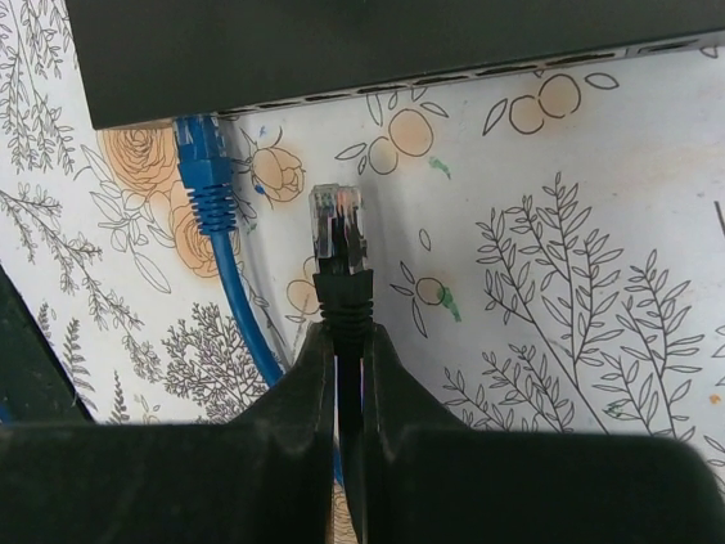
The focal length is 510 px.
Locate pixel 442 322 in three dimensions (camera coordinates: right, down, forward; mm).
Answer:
(22, 14, 142)

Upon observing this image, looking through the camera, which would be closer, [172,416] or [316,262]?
[316,262]

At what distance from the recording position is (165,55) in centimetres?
12.8

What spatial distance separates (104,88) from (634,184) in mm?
139

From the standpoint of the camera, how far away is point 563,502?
3.2cm

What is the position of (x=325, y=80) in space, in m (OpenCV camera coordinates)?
(-0.008, -0.042, 0.111)

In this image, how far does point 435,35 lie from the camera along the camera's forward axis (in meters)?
0.10

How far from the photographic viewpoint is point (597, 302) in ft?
0.40

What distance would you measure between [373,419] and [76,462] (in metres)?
0.05

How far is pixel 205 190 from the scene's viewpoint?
0.472 feet

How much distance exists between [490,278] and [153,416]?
15.5 centimetres

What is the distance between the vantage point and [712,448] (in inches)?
4.74

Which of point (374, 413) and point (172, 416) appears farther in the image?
point (172, 416)

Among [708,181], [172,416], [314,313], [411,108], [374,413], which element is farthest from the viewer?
[172,416]

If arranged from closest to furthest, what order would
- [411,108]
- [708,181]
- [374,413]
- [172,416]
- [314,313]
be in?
1. [374,413]
2. [708,181]
3. [411,108]
4. [314,313]
5. [172,416]

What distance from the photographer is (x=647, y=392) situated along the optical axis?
4.86 inches

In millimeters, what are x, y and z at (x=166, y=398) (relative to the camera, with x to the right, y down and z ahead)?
(-79, 51, 203)

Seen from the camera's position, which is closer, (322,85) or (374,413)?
(374,413)

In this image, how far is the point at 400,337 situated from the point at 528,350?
1.43 inches

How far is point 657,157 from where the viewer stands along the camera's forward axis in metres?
0.11

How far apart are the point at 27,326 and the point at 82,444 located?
0.817 ft

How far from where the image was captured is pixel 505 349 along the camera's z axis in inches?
5.36

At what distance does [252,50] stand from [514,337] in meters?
0.10
